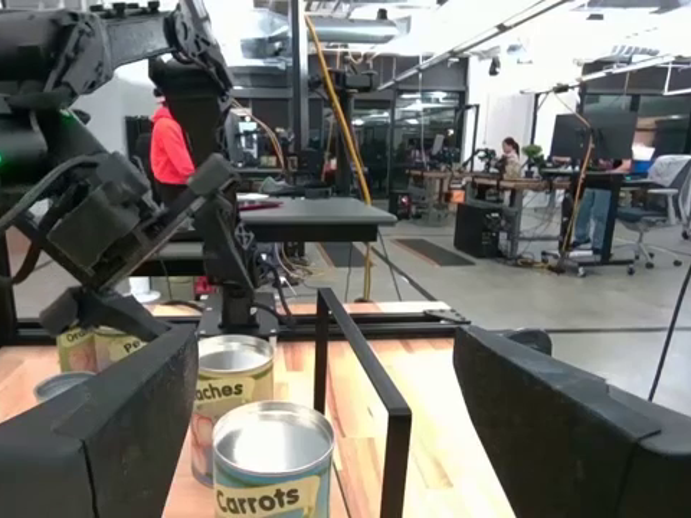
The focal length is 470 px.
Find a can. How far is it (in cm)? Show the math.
Pixel: (274, 436)
Opposite edges: (215, 459), (331, 459)
Size in the image = 331 - 215 = 116 px
True size ~ 6.3 cm
Distance from the camera = focal length * true size / size in the image = 470 * 6.3 / 116 = 25.5 cm
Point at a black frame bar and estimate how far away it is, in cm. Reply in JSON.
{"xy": [351, 335], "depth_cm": 28.8}
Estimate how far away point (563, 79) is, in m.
4.80
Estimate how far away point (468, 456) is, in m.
0.47
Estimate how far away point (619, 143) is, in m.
3.60
